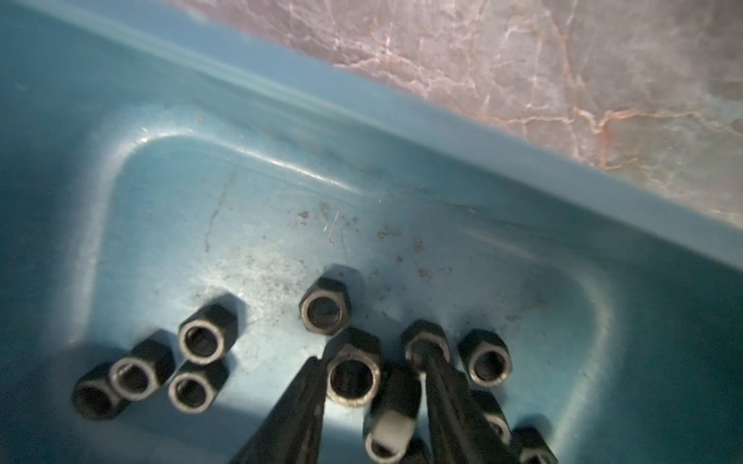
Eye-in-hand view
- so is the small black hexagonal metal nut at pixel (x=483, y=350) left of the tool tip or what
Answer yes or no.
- No
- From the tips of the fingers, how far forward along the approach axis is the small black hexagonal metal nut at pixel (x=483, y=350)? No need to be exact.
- 0.01 m
